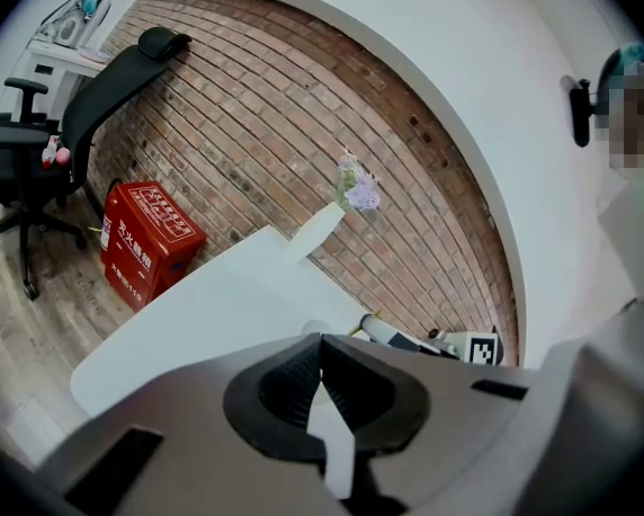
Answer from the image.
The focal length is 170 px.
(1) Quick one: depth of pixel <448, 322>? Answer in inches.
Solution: About 31.3 in
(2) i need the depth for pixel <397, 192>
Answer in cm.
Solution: About 55.7 cm
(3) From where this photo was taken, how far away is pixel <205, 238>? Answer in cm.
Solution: About 60.3 cm
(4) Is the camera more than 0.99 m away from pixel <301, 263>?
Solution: No
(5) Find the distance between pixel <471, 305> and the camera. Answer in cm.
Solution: About 75.8 cm
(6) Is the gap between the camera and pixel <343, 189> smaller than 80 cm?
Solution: Yes
